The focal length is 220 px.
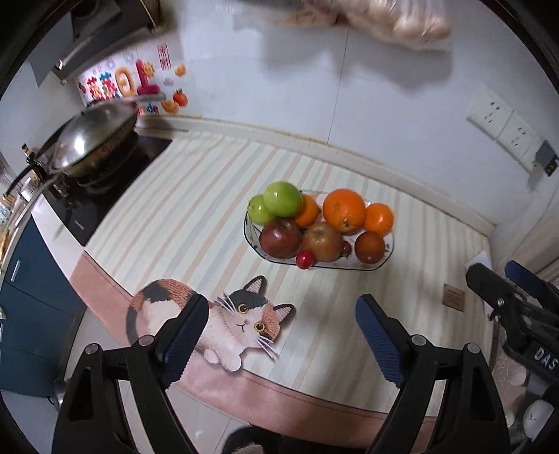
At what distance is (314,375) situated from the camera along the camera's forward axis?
0.272 m

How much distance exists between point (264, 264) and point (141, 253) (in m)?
0.251

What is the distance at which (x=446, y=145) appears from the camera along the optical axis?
0.322m

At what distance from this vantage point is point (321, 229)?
0.316m

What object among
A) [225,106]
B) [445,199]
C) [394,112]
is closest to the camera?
[394,112]

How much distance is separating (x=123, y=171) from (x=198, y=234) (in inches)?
13.58

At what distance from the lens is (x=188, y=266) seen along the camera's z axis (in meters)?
0.355

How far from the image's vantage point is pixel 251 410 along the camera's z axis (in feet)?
0.787

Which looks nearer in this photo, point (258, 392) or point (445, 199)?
point (258, 392)

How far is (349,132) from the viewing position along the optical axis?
0.420 m

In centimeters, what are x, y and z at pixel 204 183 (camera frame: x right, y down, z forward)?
(-17.4, -12.1, 45.5)

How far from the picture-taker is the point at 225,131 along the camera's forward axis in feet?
1.759

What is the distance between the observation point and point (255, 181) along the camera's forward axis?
46.0 cm

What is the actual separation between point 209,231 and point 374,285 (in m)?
0.319

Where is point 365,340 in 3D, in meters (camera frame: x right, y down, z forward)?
(0.136, 0.167, 0.299)

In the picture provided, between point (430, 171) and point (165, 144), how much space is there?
2.381 ft

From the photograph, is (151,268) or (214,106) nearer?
(151,268)
